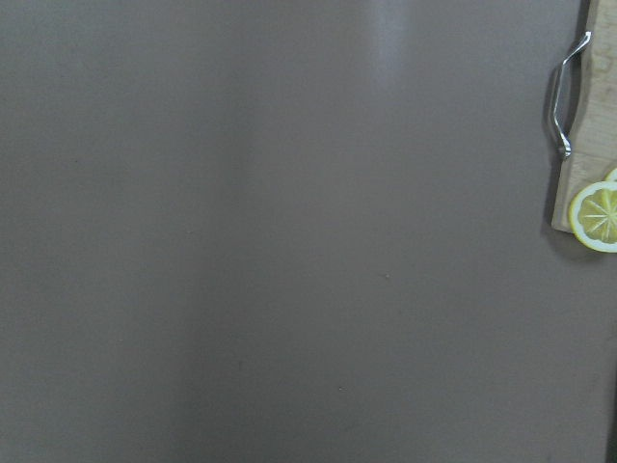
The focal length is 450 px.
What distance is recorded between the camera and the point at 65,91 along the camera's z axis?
1.331 feet

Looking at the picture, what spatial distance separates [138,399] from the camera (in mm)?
375

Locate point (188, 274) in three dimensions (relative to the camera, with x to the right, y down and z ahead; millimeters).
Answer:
(-104, 35, 387)

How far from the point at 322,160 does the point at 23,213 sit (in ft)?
0.876

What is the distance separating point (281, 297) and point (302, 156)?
0.125m

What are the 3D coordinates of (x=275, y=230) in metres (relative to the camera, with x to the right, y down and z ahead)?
(-0.029, -0.004, 0.391)

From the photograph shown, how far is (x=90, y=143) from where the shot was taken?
1.313 ft

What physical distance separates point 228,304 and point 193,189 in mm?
105

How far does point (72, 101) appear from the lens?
1.327 ft

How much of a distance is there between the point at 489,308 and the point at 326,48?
0.891ft

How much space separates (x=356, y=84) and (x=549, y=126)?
17.8cm

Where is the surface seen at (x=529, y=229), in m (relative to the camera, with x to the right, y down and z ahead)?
(0.192, -0.004, 0.391)

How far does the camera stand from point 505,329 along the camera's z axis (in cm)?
38.1

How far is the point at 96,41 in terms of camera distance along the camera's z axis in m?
0.411

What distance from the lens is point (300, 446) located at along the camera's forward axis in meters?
0.371

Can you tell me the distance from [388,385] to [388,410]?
20mm

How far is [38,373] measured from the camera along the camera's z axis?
14.86 inches

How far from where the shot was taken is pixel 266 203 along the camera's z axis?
0.394 meters
